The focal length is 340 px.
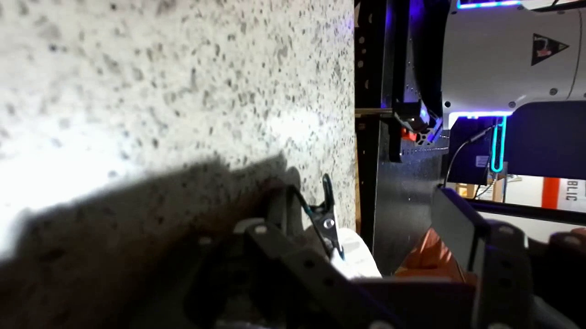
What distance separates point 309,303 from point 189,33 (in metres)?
0.092

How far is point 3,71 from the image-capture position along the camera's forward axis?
7.0 centimetres

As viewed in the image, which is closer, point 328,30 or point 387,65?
point 328,30

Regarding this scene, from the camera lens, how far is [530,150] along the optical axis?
76.1 cm

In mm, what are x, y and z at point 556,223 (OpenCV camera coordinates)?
(554, 125, 715)

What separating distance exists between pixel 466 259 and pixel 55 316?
0.137 meters

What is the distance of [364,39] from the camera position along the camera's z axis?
357 millimetres

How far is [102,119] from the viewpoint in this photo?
89 millimetres

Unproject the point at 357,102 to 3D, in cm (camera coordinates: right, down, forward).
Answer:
(6.5, -6.6, 35.3)

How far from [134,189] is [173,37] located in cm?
4.9

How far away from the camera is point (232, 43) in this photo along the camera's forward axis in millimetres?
132

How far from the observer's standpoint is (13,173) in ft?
0.241

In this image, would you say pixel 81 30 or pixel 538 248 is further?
pixel 538 248

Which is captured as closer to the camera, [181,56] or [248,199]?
[181,56]

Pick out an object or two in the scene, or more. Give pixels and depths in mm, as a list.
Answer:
- small black spring clip (329, 222): 177 mm

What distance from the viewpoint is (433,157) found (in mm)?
665

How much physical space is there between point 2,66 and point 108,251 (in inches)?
2.03

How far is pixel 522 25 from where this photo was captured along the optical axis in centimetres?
40.6
